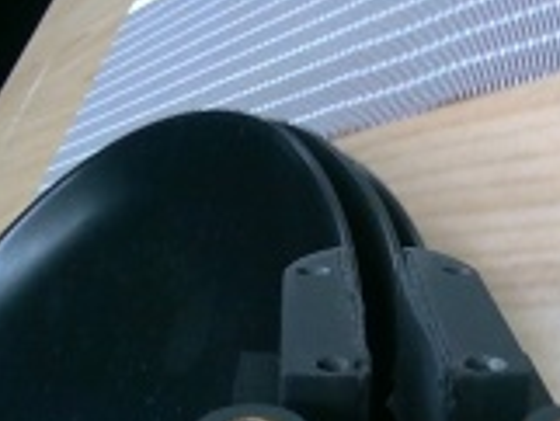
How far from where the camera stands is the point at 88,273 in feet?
0.743

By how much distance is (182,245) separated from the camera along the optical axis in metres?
0.204

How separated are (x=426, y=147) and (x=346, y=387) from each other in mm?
138

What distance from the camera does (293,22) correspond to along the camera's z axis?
0.305 m

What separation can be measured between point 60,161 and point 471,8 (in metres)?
0.253

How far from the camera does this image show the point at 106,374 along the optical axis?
0.207 meters

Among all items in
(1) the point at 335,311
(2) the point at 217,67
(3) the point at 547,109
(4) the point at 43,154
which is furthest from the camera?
(4) the point at 43,154

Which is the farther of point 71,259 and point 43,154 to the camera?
point 43,154

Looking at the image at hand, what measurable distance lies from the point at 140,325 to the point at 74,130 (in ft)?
0.783

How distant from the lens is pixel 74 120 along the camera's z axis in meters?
0.431

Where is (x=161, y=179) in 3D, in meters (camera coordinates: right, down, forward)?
(-0.033, -0.008, 0.213)

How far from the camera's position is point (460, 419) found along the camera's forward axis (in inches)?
2.87

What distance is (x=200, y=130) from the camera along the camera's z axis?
20.2cm

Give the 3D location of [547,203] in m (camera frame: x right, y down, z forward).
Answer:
(0.060, -0.001, 0.166)

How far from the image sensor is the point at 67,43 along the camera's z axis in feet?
1.744

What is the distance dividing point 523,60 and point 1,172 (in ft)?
1.196

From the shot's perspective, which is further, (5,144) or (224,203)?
(5,144)

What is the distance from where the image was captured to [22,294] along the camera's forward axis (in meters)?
0.241

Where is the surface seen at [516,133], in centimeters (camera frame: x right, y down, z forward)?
(5.8, -1.9, 18.5)

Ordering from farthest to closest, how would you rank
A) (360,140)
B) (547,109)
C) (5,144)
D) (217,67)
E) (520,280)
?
(5,144) → (217,67) → (360,140) → (547,109) → (520,280)

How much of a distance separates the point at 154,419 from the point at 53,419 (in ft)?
0.127

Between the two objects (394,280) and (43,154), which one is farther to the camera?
(43,154)
